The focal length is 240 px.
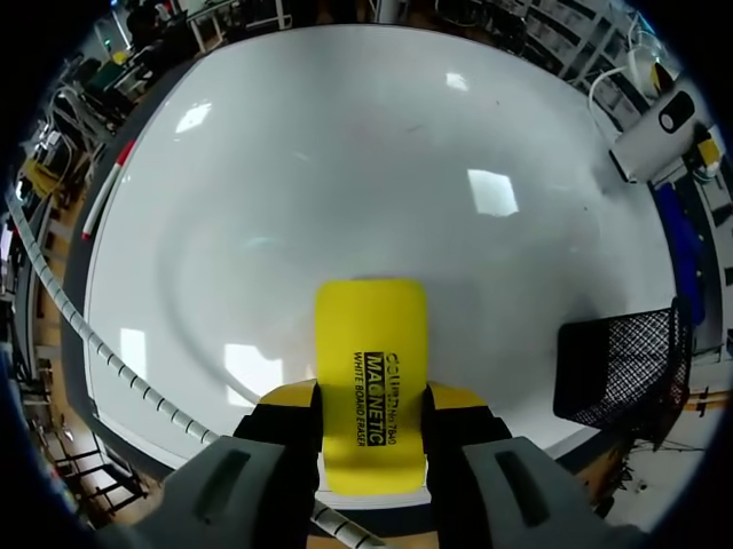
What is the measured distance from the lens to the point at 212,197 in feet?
0.465

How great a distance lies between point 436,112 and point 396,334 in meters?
0.193

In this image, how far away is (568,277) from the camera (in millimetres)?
144

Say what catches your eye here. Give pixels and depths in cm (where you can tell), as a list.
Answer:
- mesh holder [624,366]
- eraser [370,372]: 9.1 cm

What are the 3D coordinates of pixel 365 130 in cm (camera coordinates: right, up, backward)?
(-0.5, 11.5, -16.1)

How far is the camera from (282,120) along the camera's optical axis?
0.161 metres

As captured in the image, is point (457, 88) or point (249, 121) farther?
point (457, 88)

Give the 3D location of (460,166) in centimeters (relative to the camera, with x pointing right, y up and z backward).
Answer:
(6.6, 8.5, -15.8)

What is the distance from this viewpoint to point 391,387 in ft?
0.295

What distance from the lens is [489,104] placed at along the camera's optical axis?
0.184 meters

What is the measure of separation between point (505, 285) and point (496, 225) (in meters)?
0.042

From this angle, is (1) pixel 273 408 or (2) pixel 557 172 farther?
(2) pixel 557 172

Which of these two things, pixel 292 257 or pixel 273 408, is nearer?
pixel 273 408

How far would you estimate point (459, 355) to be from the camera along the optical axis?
0.129m

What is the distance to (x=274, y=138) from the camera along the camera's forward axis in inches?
6.13

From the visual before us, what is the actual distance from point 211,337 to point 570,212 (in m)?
0.299

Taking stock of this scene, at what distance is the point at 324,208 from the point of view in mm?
143

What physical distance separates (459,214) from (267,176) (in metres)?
0.134
